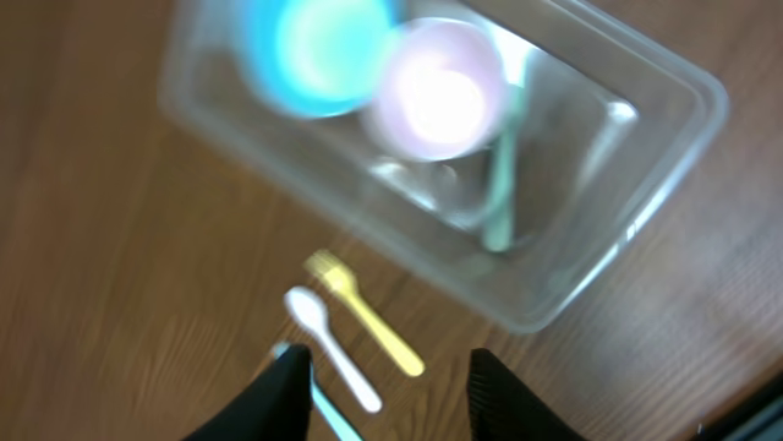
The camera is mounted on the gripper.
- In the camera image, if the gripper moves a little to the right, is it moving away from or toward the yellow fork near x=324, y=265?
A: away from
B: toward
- A: away from
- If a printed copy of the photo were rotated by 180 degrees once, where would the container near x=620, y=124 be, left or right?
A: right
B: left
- B: left
